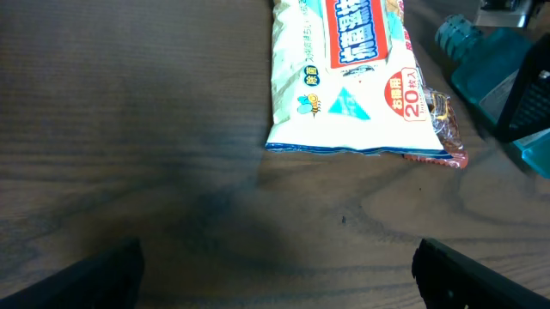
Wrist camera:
In which lateral direction, left or right, does the snack packet located at (350,106) sit relative to the gripper?
right
wrist cam: the snack packet located at (350,106) above or below the jaws' center line, how far
Use centimeters. Positive means down.
-1.8
How much more forward travel do the fingers need to be level with the snack packet located at (350,106), in centimeters?
11.7
